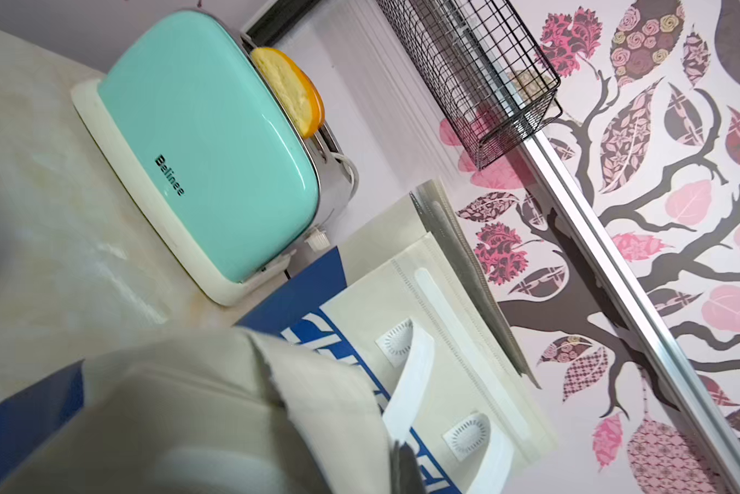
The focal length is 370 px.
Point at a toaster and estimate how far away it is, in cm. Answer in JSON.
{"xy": [238, 190], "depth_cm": 38.7}
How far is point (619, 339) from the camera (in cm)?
51.1
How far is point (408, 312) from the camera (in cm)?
24.8
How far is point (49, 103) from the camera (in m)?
0.376
